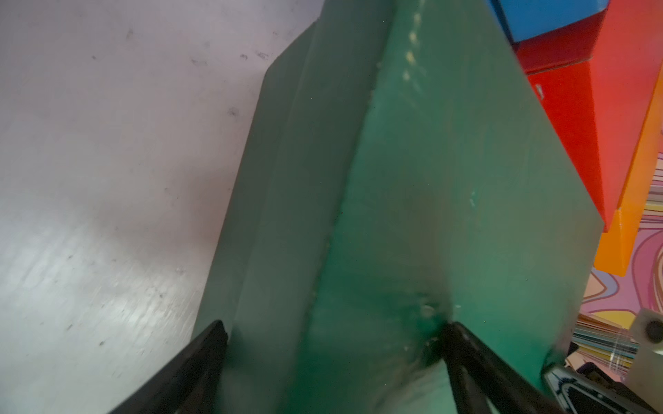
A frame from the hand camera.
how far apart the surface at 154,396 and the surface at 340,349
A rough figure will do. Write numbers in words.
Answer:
two inches
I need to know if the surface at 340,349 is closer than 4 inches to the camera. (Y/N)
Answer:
Y
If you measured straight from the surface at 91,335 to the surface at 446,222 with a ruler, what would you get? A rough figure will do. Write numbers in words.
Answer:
seven inches
